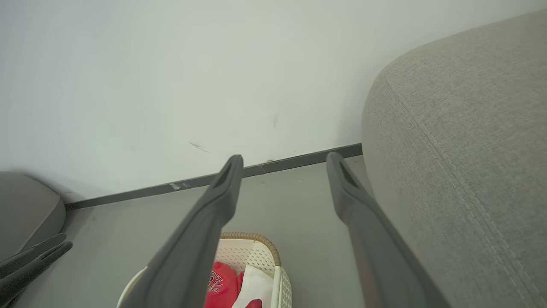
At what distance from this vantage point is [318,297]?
426 millimetres

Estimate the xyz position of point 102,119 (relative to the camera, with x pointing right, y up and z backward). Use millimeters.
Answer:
(-490, 95, -589)

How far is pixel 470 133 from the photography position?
0.566 feet

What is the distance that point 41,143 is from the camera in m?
0.680

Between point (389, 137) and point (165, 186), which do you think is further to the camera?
point (165, 186)

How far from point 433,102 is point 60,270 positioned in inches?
46.07

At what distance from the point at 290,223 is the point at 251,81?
37.3cm

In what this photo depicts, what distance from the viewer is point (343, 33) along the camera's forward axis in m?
0.400

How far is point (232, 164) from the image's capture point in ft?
0.328

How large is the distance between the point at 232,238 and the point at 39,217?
36.92 inches

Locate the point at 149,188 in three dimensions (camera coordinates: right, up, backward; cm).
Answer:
(-49.3, -13.9, -83.1)

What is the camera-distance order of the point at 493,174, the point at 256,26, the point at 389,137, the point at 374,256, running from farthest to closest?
the point at 256,26
the point at 389,137
the point at 493,174
the point at 374,256

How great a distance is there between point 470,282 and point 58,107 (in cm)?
88.2

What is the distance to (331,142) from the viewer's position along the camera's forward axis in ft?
2.012

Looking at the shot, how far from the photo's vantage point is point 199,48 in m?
0.438

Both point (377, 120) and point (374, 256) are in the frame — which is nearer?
point (374, 256)

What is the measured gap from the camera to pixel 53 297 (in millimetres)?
646

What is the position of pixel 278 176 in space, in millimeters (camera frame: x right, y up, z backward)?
(16, -76, -696)

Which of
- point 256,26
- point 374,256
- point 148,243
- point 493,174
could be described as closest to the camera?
point 374,256

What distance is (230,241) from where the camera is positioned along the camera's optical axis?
41.1cm

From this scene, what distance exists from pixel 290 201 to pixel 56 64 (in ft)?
2.224

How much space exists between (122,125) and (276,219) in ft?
1.699

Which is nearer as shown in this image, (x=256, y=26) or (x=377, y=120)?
(x=377, y=120)
